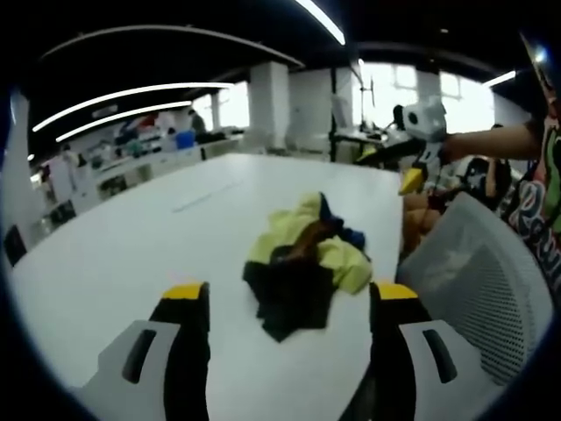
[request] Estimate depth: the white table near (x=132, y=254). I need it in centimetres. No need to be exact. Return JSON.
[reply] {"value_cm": 30}
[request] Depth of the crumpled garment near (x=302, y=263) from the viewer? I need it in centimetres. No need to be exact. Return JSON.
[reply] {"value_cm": 23}
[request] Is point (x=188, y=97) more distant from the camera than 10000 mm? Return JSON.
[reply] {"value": false}
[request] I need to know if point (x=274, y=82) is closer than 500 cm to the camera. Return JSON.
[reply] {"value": true}
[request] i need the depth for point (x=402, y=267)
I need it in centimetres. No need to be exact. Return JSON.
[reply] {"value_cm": 26}
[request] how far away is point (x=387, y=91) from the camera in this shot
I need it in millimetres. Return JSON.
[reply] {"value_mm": 3419}
